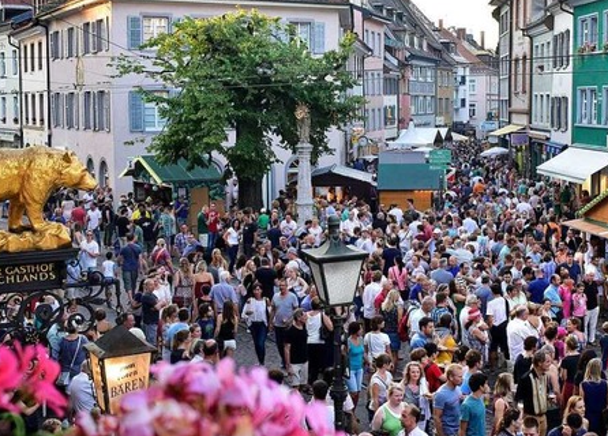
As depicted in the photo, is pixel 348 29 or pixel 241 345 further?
pixel 348 29

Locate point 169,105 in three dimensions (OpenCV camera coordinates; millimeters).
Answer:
(-4144, -3477, 33362)

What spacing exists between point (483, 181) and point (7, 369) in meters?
42.0

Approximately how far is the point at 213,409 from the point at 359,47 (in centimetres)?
5533

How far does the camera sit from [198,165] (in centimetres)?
3403

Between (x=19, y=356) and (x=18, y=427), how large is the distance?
166 mm

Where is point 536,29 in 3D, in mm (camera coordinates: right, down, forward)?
(10900, -8859, 49889)

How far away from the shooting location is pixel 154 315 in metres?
16.6

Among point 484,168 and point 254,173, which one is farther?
point 484,168

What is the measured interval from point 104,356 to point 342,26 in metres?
39.3

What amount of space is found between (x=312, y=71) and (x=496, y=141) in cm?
4431

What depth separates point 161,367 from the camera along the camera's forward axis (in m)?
2.26

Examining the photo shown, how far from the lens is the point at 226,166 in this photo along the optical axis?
3544 centimetres

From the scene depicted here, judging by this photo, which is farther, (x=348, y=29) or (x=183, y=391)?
(x=348, y=29)

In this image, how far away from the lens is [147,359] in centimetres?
999

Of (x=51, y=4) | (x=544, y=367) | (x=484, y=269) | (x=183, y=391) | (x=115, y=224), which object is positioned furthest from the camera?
(x=51, y=4)

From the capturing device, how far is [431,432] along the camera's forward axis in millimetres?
12085

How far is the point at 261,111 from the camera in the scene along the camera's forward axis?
110ft

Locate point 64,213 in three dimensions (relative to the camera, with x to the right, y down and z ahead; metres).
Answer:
(-6.83, -0.14, 31.01)

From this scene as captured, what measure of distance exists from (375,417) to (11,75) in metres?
54.4

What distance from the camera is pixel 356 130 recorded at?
180 ft

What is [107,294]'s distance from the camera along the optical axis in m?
21.1

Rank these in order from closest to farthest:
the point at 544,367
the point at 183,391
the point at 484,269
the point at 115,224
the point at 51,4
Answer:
the point at 183,391 → the point at 544,367 → the point at 484,269 → the point at 115,224 → the point at 51,4
